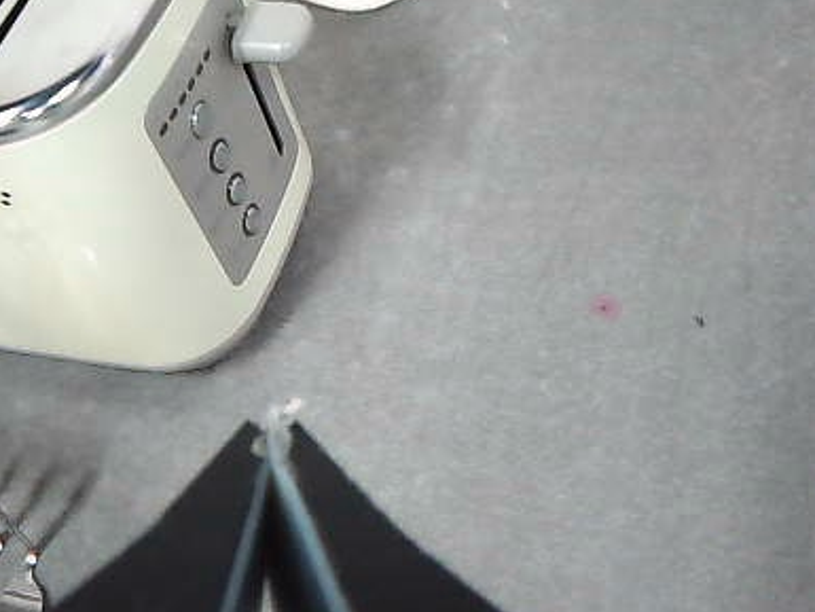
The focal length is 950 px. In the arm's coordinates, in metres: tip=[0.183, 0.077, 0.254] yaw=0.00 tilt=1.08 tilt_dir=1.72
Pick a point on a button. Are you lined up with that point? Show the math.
Button: pixel (221, 155)
Going straight down, the gripper lands: below the picture
Error right in the picture ≈ -0.062 m
Error up in the picture ≈ 0.204 m
Picture right, in the arm's axes = (cos(yaw), sin(yaw)) = (cos(0.00), sin(0.00)) = (1.000, 0.000)
Picture up, in the arm's axes = (-sin(yaw), cos(yaw)) = (0.000, 1.000)
Move = error right × picture right + error up × picture up = -0.062 × (1.000, 0.000) + 0.204 × (0.000, 1.000) = (-0.062, 0.204) m
New position = tip + move = (0.183, 0.077) + (-0.062, 0.204) = (0.121, 0.281) m
Distance to move = √((-0.062)² + 0.204²) = 0.213 m
Lined up (within 0.02 m)? 0.213 ≥ 0.02, so no
